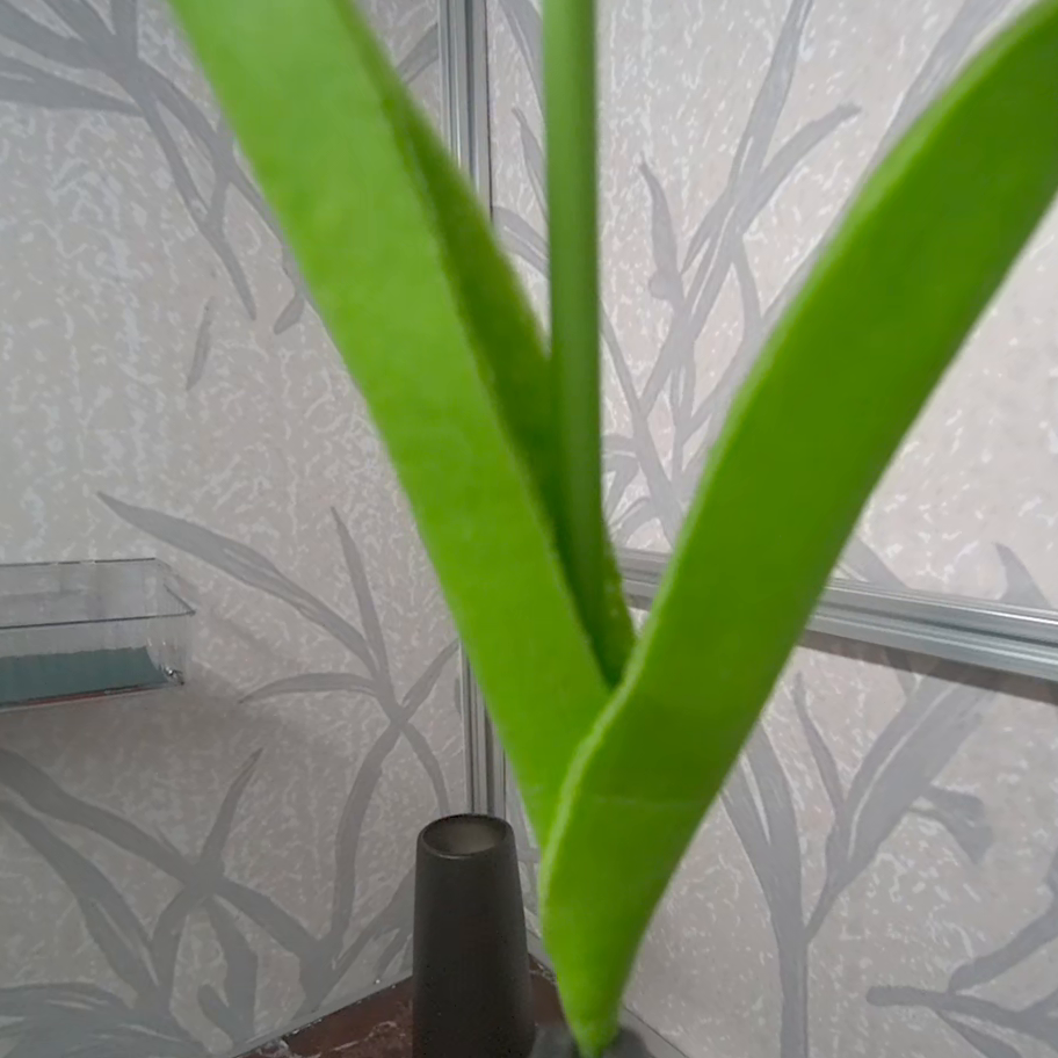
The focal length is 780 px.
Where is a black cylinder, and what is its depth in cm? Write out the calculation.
Location: (472, 961)
Opposite edges: (414, 979), (527, 980)
Span in pixels = √((527 - 414)² + (980 - 979)²) = 113 px
Actual span ≈ 8.3 cm
Distance from the camera = focal length · actual span / span in pixels = 780 · 8.3 / 113 = 57.3 cm
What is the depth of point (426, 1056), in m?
0.58
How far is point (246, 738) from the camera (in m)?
0.72
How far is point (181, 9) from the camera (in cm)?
6.2
